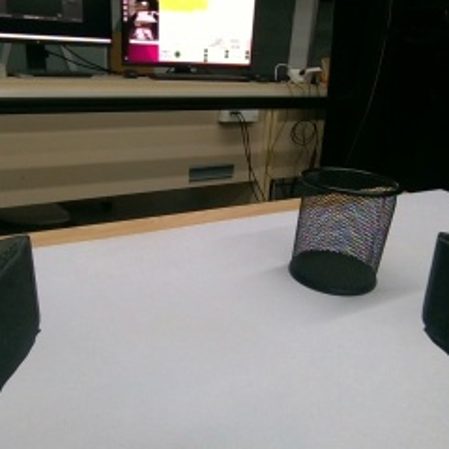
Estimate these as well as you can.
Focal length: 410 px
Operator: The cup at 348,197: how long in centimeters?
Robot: 12.2
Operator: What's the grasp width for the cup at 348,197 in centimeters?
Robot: 7.6
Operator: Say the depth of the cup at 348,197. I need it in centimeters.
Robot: 33.0
